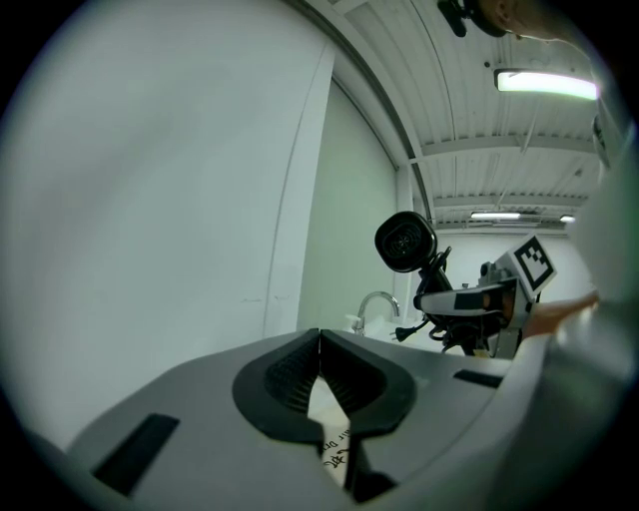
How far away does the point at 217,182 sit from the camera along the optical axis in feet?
0.782

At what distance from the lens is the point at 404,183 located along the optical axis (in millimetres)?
1738

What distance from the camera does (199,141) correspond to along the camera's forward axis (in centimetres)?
20.0

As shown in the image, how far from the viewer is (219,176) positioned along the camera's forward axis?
239mm

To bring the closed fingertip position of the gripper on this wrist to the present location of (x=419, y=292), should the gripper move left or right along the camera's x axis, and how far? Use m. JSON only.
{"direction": "right", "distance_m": 0.124}

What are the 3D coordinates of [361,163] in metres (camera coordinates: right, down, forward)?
(0.320, -0.692, 1.011)

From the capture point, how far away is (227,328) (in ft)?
0.837

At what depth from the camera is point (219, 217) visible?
24.7cm

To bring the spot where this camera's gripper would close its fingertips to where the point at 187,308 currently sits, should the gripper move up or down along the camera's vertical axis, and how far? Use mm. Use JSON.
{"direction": "down", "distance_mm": 42}

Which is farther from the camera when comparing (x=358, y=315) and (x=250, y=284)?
(x=358, y=315)

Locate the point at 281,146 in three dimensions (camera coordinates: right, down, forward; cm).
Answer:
(-9.9, -28.2, 33.5)

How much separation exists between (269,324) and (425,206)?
3.971 metres

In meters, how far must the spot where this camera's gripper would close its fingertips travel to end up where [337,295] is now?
0.687

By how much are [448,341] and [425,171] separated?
283.7cm

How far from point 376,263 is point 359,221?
431 millimetres

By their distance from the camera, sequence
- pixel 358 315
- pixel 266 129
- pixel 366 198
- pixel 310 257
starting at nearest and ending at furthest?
pixel 266 129
pixel 358 315
pixel 310 257
pixel 366 198

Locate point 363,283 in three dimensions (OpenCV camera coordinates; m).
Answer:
(0.307, 0.203, 1.003)

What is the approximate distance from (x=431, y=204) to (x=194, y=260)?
158.17 inches

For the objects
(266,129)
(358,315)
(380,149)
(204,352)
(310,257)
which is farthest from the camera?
(380,149)

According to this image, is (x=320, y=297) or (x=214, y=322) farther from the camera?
(x=320, y=297)

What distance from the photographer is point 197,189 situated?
0.213m

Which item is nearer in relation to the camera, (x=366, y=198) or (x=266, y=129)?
(x=266, y=129)

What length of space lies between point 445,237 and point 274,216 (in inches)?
182.79

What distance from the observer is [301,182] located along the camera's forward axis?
1.269 feet

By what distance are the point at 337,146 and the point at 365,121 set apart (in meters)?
0.824

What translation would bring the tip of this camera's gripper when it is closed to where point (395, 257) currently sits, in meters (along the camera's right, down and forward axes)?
(0.082, -0.049, 0.056)

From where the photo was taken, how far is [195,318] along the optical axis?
21.3cm
